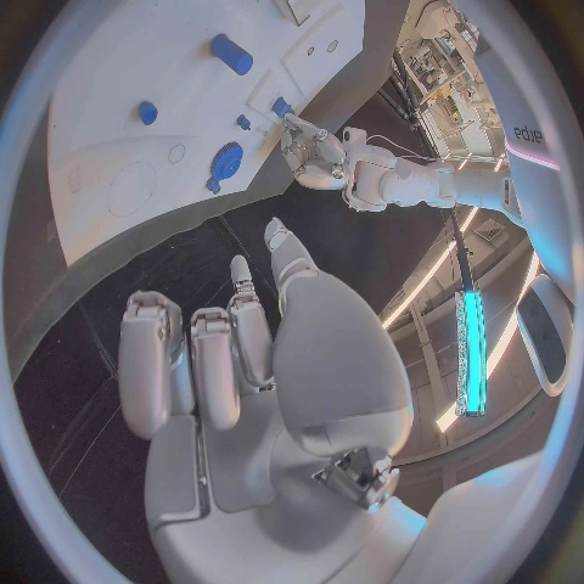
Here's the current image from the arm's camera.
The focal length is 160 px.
Comparing the spot at [147, 284] and the spot at [149, 245], the smaller distance from the camera belongs to the spot at [149, 245].
Comparing the spot at [180, 155] and the spot at [242, 175], the smaller distance from the camera belongs to the spot at [180, 155].
Comparing the spot at [383, 290] and the spot at [201, 201], the smaller distance from the camera belongs to the spot at [201, 201].
In camera coordinates, the spot at [382, 245] has a depth of 108.7 cm.
The distance of the spot at [180, 155] from the spot at [242, 175] is about 20.2 cm.
The spot at [201, 201] and the spot at [382, 245] sit about 120.4 cm from each other.
